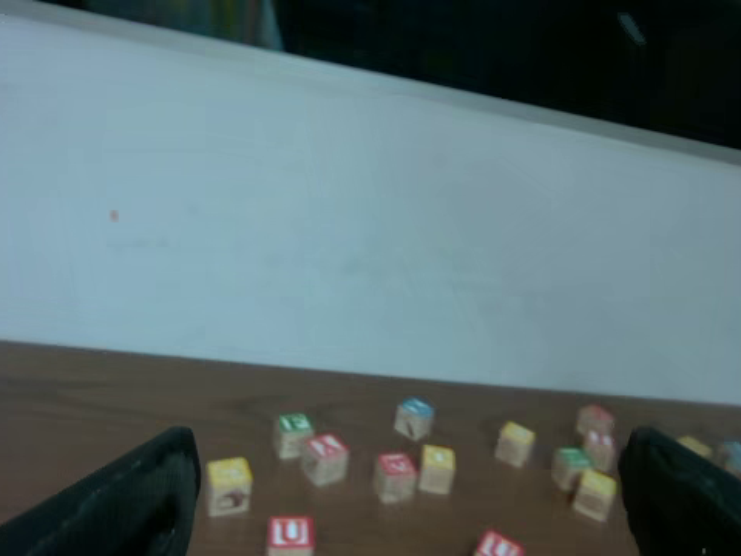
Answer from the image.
Where is the block at 229,473 left-right relative to the gripper fingers, and how far (millimeters)? 143 mm left, approximately.
For the hand to aim right at the block at 229,473, up or down according to its camera? Down.
Which side of the fingers is the cube at 439,464 on, and how far over (millimeters)? Roughly 31 mm right for the cube at 439,464.
Gripper-frame vertical error to the cube at 439,464 (millimeters)? A correction of 289 mm down.
From this vantage point, how far off is the block at 229,473 (millimeters)? That's 405 mm.
Project the fingertip-to-cube at 439,464 vector onto the approach axis: how long is it (millimeters)? About 274 mm along the axis.
